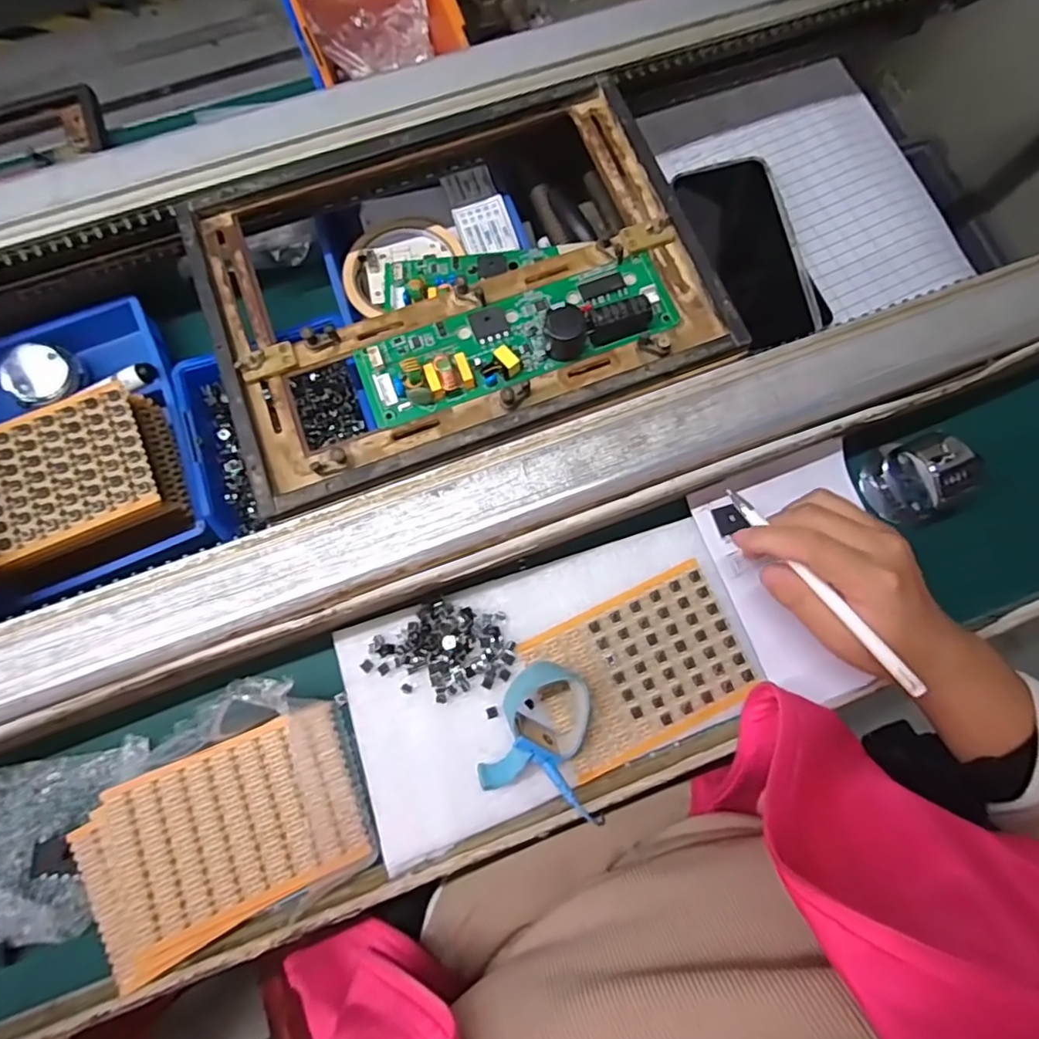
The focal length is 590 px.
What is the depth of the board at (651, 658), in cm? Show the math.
Edge pixels: (574, 764), (757, 672)
Physical size ≈ 12.2 cm
Apparent size = √((757 - 574)² + (764 - 672)²) = 205 px
Depth = focal length · physical size / apparent size = 590 · 12.2 / 205 = 35.1 cm
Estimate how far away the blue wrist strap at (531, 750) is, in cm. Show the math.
Edge pixels: (579, 675), (580, 817)
Physical size ≈ 8.0 cm
Apparent size = √((580 - 579)² + (817 - 675)²) = 142 px
Depth = focal length · physical size / apparent size = 590 · 8.0 / 142 = 33.2 cm
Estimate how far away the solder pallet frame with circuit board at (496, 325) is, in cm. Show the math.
Edge pixels: (219, 366), (679, 205)
Physical size ≈ 29.9 cm
Apparent size = √((679 - 219)² + (366 - 205)²) = 487 px
Depth = focal length · physical size / apparent size = 590 · 29.9 / 487 = 36.2 cm
